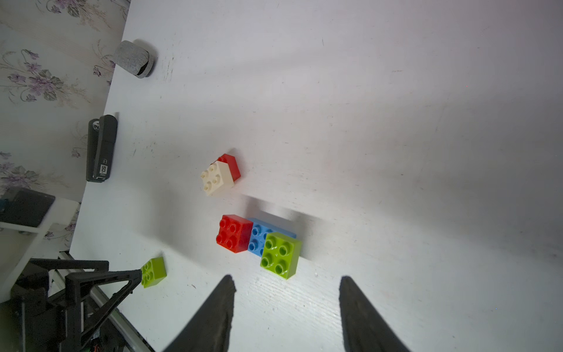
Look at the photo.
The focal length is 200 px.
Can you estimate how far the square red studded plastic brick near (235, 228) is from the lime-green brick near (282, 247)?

5.7 centimeters

